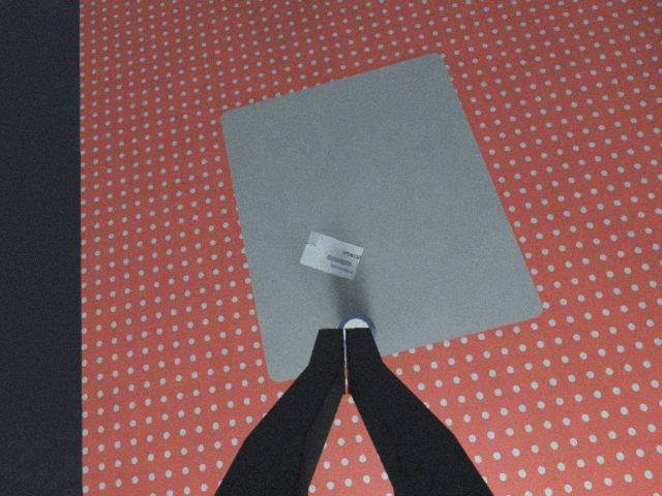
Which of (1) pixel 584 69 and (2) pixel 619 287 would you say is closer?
(2) pixel 619 287

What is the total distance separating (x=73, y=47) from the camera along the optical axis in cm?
166.8

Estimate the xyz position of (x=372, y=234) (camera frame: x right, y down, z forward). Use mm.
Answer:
(64, -21, 515)

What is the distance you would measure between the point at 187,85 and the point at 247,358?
498mm

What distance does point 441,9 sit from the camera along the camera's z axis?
602mm

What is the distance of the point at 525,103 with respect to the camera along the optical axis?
21.39 inches

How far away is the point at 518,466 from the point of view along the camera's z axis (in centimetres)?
42.7

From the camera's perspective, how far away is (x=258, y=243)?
1.736 feet

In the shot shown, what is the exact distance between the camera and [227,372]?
1.605 feet

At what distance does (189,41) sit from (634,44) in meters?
0.775

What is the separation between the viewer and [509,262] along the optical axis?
1.592 feet

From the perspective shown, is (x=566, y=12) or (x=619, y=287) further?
(x=566, y=12)

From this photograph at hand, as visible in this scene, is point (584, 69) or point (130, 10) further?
point (130, 10)

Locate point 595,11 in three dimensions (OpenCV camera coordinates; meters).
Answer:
(0.450, -0.402, 0.571)

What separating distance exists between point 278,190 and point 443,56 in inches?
14.49

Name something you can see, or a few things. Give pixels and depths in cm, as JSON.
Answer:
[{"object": "card", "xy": [331, 255], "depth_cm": 51.2}]

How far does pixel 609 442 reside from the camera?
424 millimetres

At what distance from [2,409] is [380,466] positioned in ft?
5.217
